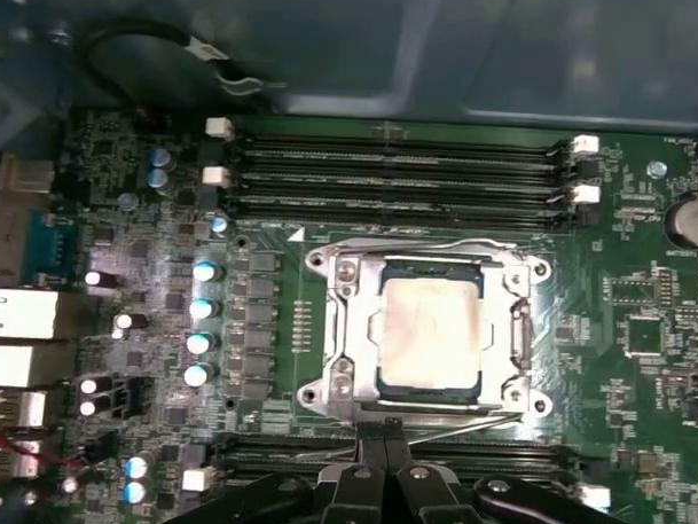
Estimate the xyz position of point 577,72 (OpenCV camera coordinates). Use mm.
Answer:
(80, -66, 158)

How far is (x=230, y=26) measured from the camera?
0.478 ft

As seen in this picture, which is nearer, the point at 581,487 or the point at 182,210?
the point at 581,487

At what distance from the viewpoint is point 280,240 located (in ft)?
0.629

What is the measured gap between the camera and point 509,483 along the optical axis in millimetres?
108

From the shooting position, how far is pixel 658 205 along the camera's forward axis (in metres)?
0.195

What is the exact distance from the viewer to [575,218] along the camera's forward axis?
0.178m

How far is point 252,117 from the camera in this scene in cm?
19.8

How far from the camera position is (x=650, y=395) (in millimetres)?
186

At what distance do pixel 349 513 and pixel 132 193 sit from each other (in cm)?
16.0

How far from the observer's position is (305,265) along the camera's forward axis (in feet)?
0.626

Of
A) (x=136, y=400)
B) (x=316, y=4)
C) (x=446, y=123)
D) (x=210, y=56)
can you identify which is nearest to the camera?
(x=316, y=4)

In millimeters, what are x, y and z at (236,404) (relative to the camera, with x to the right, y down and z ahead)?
(-46, 58, 184)

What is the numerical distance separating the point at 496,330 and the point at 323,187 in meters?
0.092

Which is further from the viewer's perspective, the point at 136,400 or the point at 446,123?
the point at 446,123

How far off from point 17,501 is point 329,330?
0.134 m

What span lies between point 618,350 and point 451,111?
4.81 inches

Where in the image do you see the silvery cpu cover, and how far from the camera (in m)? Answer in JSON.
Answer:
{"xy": [354, 328], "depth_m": 0.182}
